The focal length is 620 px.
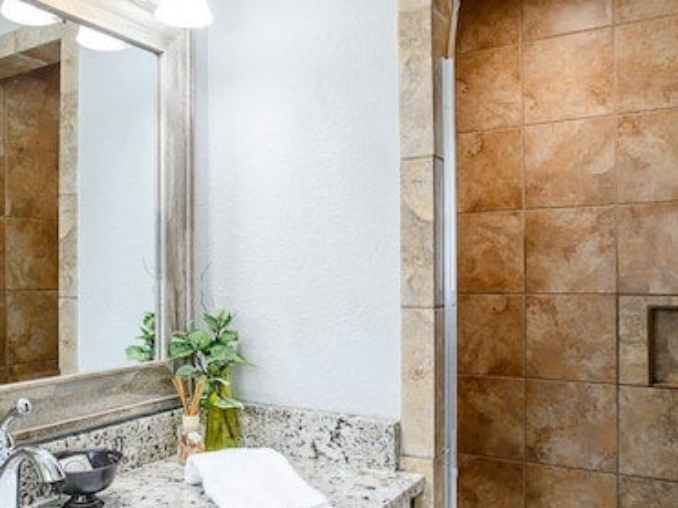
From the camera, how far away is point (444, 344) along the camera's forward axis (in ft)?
4.58

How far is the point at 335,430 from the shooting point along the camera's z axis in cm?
142

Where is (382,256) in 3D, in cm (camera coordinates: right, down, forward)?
(10, 1, 141)

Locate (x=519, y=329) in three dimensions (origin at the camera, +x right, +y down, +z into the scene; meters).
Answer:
(0.67, 0.29, 2.37)

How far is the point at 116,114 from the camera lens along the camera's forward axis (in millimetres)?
1427

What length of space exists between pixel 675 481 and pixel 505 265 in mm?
909

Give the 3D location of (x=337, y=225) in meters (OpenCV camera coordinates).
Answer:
(-0.01, -0.07, 1.46)

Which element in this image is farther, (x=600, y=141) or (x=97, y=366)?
(x=600, y=141)

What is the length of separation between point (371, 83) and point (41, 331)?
0.90m

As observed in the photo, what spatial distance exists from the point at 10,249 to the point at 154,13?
26.1 inches

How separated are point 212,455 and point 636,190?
5.61 feet

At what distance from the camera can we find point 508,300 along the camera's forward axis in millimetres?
2397

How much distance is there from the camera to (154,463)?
1420 mm

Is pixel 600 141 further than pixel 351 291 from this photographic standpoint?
Yes

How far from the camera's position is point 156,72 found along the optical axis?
1.52 m

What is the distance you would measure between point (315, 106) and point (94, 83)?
0.51 m

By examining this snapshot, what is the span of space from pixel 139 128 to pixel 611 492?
1.96 m

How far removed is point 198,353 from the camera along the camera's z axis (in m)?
1.49

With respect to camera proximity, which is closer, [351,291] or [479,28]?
[351,291]

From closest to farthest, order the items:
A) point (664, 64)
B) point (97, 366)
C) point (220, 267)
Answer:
point (97, 366) → point (220, 267) → point (664, 64)

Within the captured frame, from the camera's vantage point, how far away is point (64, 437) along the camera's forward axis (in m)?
1.22

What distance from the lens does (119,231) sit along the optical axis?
55.6 inches

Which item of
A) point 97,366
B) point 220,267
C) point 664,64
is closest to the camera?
point 97,366
